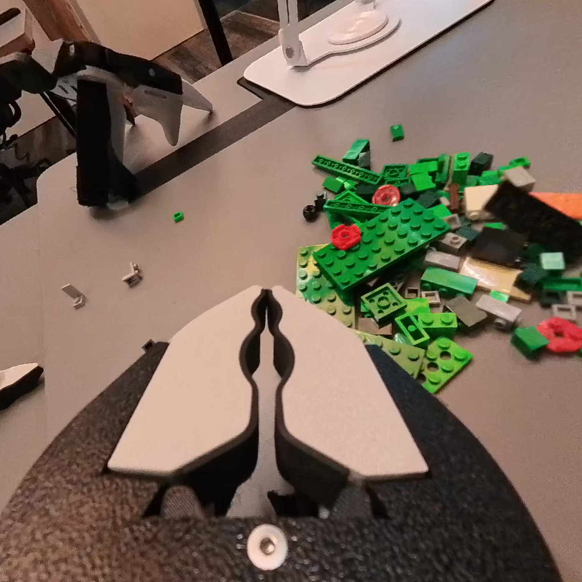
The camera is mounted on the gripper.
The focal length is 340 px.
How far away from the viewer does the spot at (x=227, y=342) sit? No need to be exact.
It's about 9 cm away.
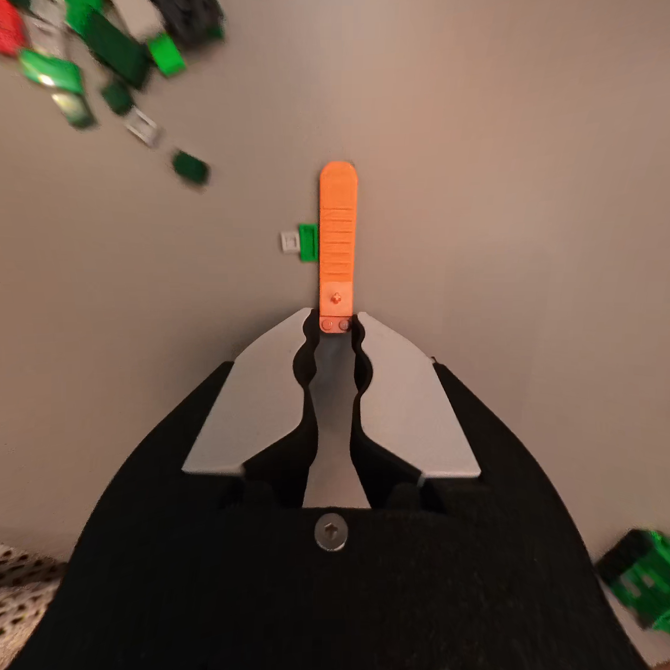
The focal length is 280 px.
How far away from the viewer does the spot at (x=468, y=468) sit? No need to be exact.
It's about 6 cm away.
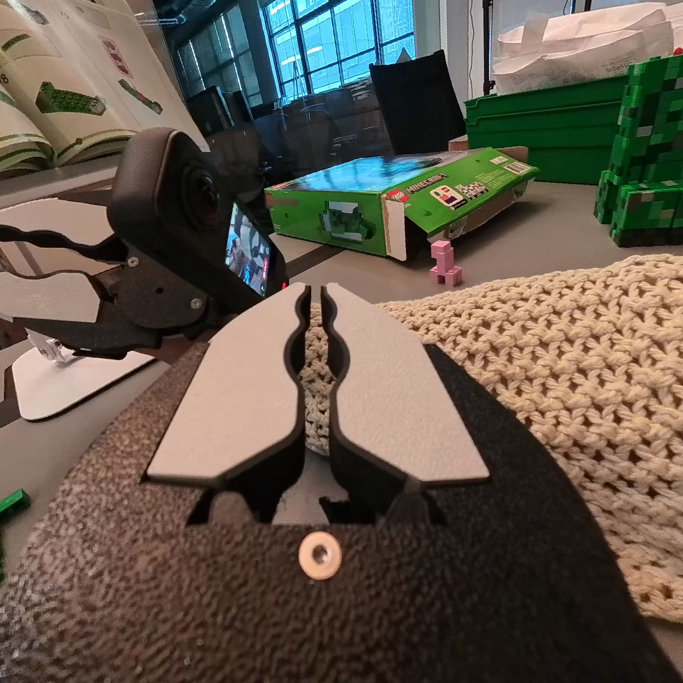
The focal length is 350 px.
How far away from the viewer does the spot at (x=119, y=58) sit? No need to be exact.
It's about 31 cm away.
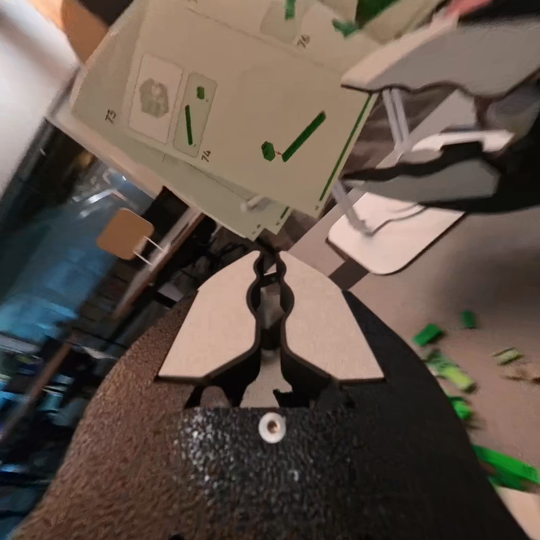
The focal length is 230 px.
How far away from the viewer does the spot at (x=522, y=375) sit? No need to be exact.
It's about 16 cm away.
